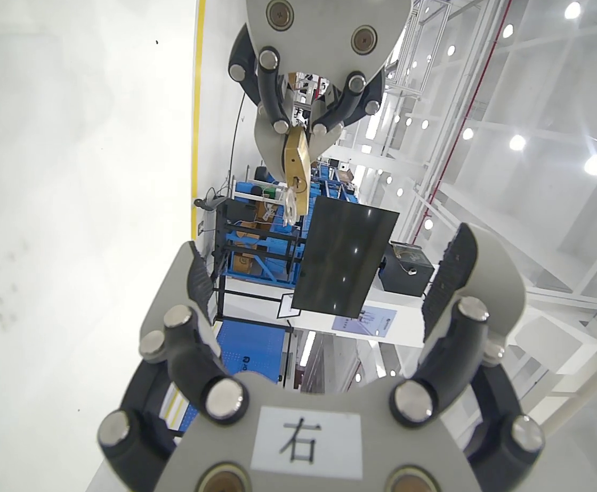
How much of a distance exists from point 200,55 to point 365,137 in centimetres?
548.1

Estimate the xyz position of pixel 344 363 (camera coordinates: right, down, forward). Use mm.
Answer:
(1358, 3318, 7345)

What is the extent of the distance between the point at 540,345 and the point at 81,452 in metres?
4.409

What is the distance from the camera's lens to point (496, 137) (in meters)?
4.377

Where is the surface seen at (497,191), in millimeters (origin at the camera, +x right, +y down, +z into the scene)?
(3752, -1001, 4424)

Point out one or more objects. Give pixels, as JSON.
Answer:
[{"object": "lock", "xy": [298, 164]}, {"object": "key", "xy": [290, 206]}]

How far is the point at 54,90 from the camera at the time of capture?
0.618 ft

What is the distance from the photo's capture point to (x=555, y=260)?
347.7cm

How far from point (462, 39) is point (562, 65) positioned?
2580 mm

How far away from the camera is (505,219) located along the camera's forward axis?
4.253 metres

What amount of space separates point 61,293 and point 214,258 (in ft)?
8.344

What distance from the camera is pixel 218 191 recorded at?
276.0 centimetres

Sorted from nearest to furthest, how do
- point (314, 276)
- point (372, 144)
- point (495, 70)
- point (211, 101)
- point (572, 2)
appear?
point (211, 101), point (314, 276), point (572, 2), point (495, 70), point (372, 144)

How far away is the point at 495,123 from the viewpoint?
4339 mm

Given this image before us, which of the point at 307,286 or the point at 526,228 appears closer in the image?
the point at 307,286

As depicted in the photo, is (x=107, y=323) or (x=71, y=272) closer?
(x=71, y=272)

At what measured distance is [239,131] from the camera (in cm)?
290.2

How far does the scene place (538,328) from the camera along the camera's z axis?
9.971 ft
